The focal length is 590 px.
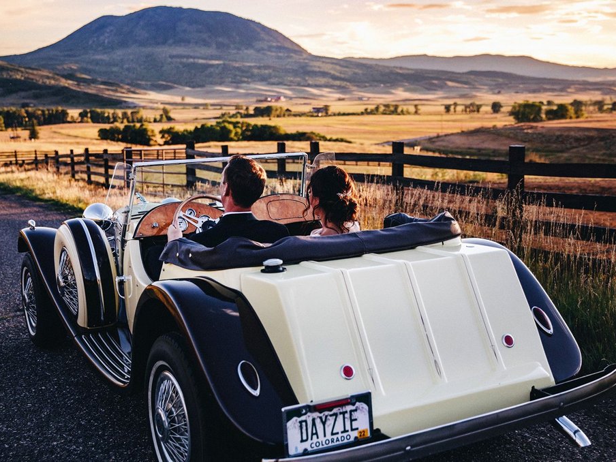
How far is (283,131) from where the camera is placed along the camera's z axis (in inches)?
2765

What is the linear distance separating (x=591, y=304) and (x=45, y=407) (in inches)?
167

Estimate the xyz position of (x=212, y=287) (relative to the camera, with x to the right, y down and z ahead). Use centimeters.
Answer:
(-46, 27, 283)

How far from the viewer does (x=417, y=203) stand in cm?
853

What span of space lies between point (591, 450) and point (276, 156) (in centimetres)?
275

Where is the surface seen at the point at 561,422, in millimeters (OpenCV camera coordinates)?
(1226, 929, 2849)

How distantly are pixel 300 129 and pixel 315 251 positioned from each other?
78166 millimetres

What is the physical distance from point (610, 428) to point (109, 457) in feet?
9.57

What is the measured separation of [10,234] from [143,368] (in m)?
8.50

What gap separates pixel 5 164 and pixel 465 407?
1441 inches

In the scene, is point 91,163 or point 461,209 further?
point 91,163

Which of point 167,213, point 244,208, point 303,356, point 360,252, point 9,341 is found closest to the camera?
point 303,356

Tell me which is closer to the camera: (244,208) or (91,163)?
(244,208)

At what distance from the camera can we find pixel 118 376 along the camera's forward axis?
3.60 metres

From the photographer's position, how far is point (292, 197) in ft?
13.8

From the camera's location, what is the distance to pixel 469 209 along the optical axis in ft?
24.9

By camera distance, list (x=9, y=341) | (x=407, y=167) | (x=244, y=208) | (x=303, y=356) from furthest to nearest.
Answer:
(x=407, y=167)
(x=9, y=341)
(x=244, y=208)
(x=303, y=356)

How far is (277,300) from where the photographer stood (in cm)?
250

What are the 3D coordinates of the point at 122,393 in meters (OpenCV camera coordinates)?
(-1.10, 0.97, 3.49)

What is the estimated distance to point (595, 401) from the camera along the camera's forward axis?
2806mm

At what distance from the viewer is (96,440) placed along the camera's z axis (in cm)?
342

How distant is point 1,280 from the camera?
283 inches

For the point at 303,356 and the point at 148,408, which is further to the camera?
the point at 148,408
